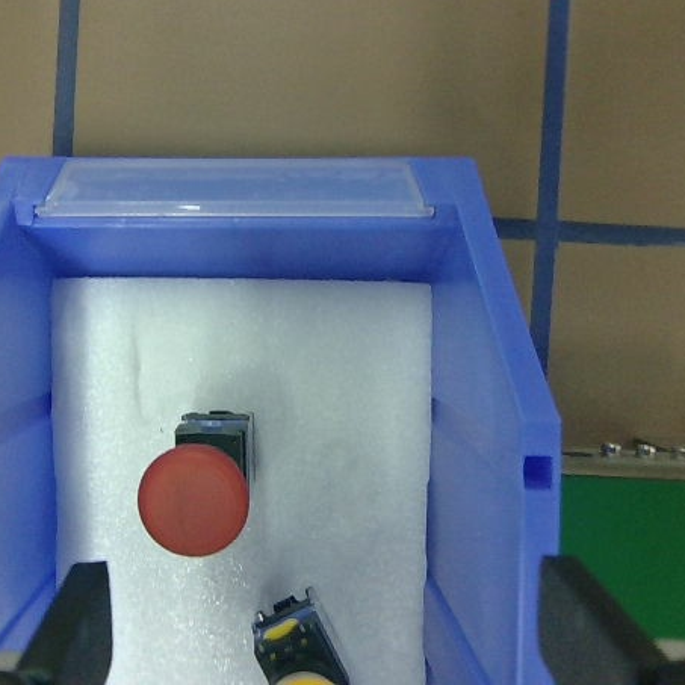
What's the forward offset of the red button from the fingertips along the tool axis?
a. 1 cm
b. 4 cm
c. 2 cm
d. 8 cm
d
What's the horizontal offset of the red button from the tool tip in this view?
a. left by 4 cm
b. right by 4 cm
a
